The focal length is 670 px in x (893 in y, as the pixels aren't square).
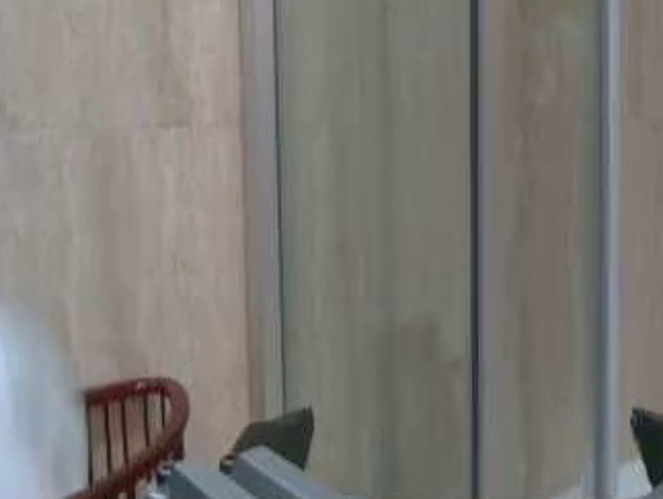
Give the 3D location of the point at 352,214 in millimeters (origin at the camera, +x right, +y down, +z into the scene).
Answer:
(21, -24, 604)

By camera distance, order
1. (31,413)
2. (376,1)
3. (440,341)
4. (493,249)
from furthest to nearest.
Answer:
(31,413), (376,1), (440,341), (493,249)

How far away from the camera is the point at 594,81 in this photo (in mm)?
377

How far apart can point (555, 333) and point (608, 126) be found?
0.334 feet

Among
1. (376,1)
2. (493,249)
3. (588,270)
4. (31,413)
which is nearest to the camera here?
(588,270)

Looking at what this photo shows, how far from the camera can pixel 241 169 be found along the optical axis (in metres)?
0.773

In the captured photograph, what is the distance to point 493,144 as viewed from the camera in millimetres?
429

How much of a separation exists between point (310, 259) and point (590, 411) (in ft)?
1.152

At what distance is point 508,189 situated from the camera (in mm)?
422

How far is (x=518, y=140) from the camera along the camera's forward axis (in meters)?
0.415

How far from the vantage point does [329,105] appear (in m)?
0.633

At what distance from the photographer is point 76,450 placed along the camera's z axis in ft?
2.384

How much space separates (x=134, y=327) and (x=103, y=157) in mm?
137

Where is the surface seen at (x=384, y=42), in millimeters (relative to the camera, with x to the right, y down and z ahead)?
(44, -126, 539)

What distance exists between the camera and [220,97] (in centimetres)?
76.1

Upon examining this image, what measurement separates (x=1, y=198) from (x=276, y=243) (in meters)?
0.259

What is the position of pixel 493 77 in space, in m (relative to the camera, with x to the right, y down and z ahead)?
(0.106, -0.085, 0.426)

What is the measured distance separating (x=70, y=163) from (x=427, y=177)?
0.394 m

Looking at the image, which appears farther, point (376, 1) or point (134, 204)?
point (134, 204)

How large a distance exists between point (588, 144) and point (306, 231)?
0.359m

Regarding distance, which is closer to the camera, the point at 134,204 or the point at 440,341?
the point at 440,341

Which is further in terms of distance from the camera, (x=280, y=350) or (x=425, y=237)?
(x=280, y=350)

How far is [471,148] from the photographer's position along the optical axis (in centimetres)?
43.9
